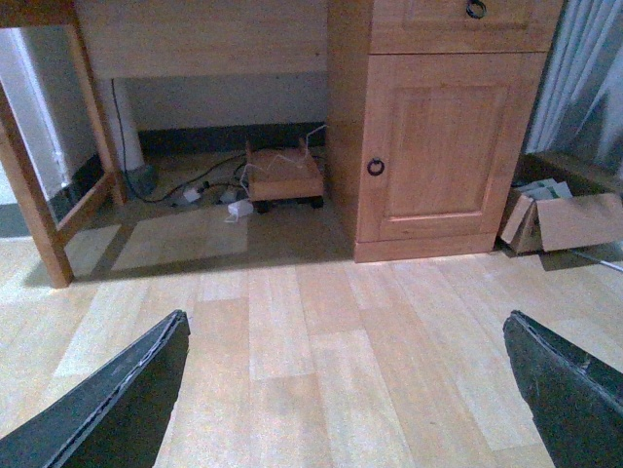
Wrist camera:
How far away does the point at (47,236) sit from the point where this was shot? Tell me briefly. Somewhere near 89.8cm.
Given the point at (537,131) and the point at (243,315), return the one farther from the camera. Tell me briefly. The point at (537,131) is farther.
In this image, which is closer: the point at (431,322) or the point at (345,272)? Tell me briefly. The point at (431,322) is closer.
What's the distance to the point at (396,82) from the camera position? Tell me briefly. It's 85.2cm away.
